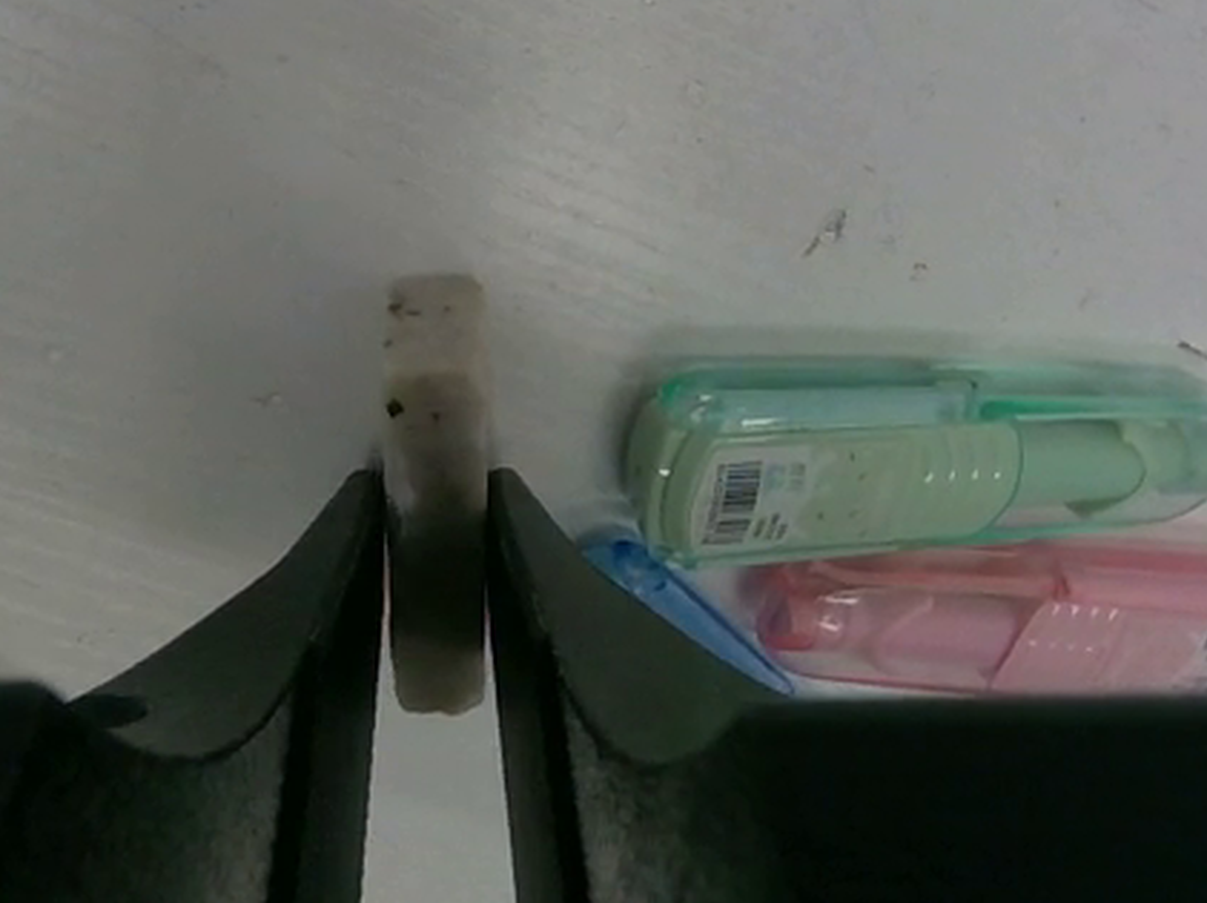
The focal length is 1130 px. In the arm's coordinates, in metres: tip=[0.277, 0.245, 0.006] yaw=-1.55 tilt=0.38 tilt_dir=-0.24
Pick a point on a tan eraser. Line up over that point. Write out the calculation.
Tan eraser: pixel (437, 371)
Spot straight below the gripper: (433, 468)
Error right in the image: about -0.001 m
Error up in the image: about 0.027 m
Image right, in the arm's axes = (cos(yaw), sin(yaw)) = (cos(-1.55), sin(-1.55)) = (0.021, -1.000)
Image up, in the arm's axes = (-sin(yaw), cos(yaw)) = (1.000, 0.021)
Move = error right * image right + error up * image up = -0.001 * (0.021, -1.000) + 0.027 * (1.000, 0.021) = (0.027, 0.002) m
Target = tip + move = (0.277, 0.245) + (0.027, 0.002) = (0.304, 0.247) m
Length of the move = sqrt(0.027^2 + 0.002^2) = 0.027 m
Lined up before the move (within 0.02 m)? 0.027 >= 0.02, so no
